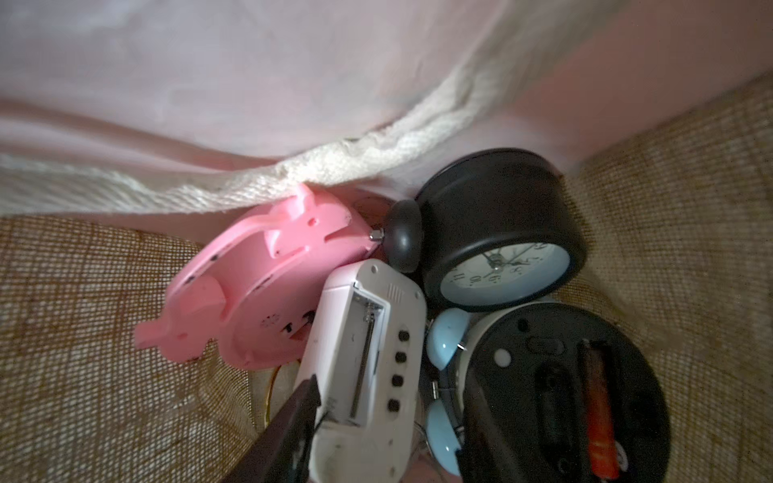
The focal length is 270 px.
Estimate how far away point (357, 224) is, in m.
0.13
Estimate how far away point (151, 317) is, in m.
0.14
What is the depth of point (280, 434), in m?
0.07
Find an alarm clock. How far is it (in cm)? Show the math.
Pixel: (508, 244)
Endpoints: (420, 260), (564, 201)
Size in the image = sqrt((564 - 420)^2 + (260 - 201)^2) = 156 px
Actual size: about 7.0 cm
Distance = focal length * actual size / size in the image = 270 * 7.0 / 156 = 12.1 cm
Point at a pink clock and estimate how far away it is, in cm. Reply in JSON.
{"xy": [242, 296], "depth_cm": 11.8}
